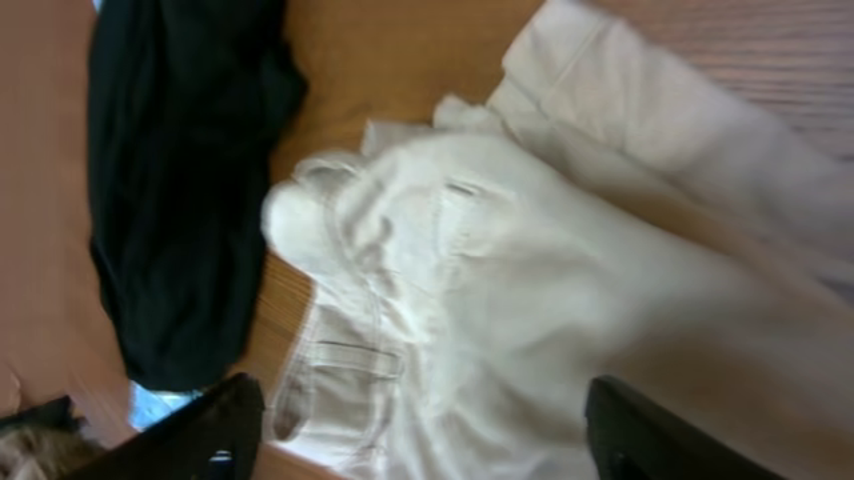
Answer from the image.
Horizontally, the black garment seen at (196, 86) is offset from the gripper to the left.
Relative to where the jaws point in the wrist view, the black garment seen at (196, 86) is 0.040 m up.
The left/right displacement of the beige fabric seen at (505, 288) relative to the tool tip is 0.031 m right.
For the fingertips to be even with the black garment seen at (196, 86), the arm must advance 0.286 m.
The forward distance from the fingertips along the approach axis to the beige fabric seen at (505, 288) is 0.072 m.
